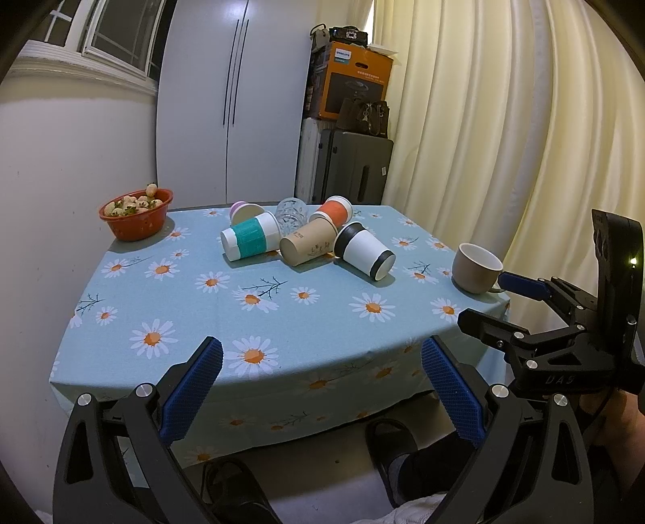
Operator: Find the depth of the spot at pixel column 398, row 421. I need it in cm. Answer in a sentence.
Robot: It's 56.8cm away.
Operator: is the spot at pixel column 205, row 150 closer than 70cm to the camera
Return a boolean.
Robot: false
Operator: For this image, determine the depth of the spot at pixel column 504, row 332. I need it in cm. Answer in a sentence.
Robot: The spot at pixel column 504, row 332 sits about 12.4cm away.
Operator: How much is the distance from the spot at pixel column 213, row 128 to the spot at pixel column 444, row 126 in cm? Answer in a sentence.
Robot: It's about 136.1cm.
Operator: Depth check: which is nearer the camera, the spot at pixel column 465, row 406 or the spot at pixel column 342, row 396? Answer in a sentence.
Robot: I'd say the spot at pixel column 465, row 406.
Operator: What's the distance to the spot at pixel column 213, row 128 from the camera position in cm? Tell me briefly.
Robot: 131.2cm.
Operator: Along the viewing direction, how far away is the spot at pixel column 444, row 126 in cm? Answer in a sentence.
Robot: That's 97.6cm.
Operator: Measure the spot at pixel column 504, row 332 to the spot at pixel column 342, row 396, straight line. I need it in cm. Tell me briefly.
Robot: Estimated: 26.7cm.
